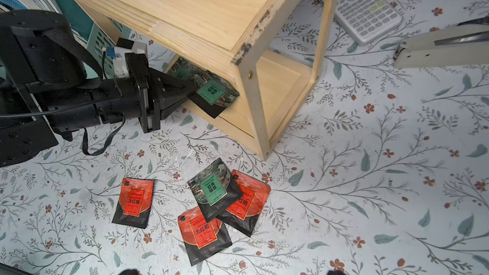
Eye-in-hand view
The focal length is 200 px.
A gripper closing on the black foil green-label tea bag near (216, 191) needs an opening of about 77 mm.
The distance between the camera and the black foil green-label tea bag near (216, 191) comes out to 365 mm.
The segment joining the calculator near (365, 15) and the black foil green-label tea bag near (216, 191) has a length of 424 mm.
